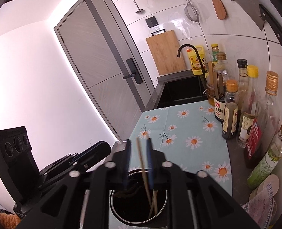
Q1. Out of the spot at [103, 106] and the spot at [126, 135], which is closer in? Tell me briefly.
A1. That would be the spot at [103, 106].

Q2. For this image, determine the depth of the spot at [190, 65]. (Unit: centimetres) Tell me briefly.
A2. 85.8 cm from the camera.

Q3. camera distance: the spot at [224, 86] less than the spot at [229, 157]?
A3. no

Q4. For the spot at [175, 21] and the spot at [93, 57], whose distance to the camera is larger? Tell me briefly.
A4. The farther one is the spot at [93, 57].

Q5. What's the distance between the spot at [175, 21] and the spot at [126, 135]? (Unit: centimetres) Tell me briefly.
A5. Around 162.1 cm, point to point.

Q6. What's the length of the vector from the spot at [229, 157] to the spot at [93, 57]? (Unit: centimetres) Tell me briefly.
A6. I get 141.3 cm.

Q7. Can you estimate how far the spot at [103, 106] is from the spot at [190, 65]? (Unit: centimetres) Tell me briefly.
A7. Just about 119.8 cm.

